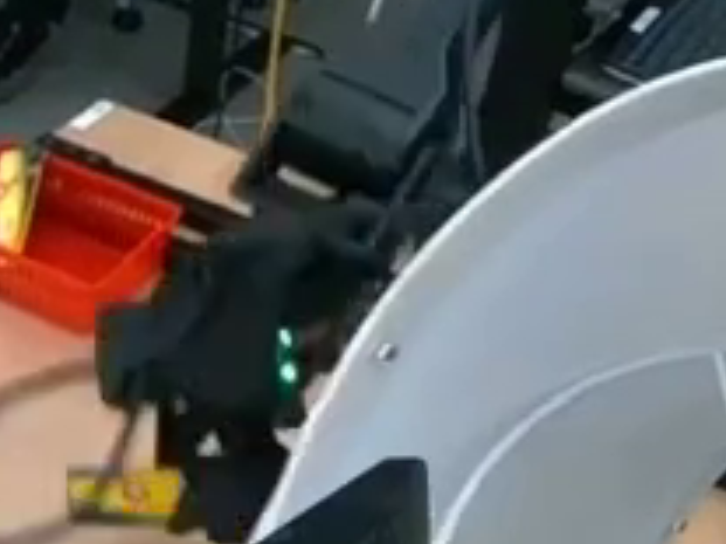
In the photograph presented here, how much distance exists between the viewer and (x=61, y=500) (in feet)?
2.359

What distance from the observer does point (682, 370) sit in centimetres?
32.8

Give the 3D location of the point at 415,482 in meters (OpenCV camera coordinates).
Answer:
(0.005, 0.019, 0.101)

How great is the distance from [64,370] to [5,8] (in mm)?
2093

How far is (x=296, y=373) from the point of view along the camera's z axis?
483 mm

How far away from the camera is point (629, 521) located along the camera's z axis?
14.15 inches

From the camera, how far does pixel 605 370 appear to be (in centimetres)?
31.2

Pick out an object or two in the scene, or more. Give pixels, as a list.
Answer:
- box (124, 503)

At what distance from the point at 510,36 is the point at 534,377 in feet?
0.986

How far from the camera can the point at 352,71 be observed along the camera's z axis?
0.537 metres

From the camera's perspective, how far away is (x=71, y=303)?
2.697 ft

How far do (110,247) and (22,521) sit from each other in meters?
0.253

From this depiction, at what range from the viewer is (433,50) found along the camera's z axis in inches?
21.03

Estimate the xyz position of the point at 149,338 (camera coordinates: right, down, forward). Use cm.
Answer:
(-9.5, 3.1, 53.9)
